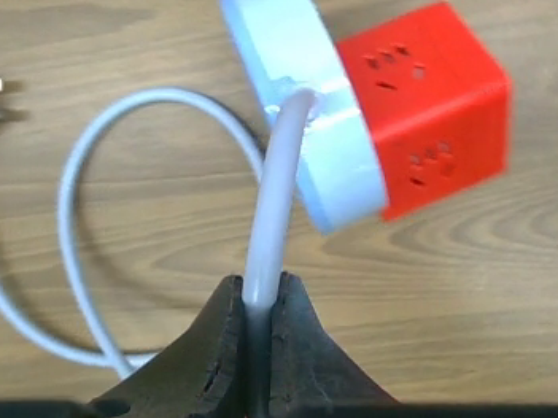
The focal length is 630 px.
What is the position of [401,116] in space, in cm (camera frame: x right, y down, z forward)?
(3.6, -2.7, 18.6)

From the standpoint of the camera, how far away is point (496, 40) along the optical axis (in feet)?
1.005

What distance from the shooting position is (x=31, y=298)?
343 millimetres

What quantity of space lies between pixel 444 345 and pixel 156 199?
0.169 m

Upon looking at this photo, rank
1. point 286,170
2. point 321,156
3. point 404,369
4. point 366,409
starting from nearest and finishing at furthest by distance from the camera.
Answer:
point 366,409
point 286,170
point 321,156
point 404,369

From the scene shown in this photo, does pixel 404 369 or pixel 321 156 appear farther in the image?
pixel 404 369

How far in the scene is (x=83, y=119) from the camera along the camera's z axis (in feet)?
1.078

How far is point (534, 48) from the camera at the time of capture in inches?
12.01

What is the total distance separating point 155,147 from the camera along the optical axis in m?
0.327

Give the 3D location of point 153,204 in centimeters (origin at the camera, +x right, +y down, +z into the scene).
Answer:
(-6.6, -0.3, 33.1)

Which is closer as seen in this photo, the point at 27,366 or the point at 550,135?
the point at 550,135

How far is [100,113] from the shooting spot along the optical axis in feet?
1.073

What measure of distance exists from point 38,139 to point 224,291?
0.237 m

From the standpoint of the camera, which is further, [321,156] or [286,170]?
[321,156]

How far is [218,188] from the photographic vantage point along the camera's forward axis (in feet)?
1.072

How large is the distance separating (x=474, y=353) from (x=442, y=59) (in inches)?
7.30

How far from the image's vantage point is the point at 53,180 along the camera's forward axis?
0.334m

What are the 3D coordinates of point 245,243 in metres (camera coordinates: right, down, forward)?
(-0.017, 0.018, 0.329)

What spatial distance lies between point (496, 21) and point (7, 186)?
26.6 centimetres

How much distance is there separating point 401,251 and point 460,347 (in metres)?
0.059

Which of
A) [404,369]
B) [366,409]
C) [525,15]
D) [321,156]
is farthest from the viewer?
[404,369]

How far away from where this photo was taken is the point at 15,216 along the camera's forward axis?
0.338m

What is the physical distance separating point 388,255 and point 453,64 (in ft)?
0.483
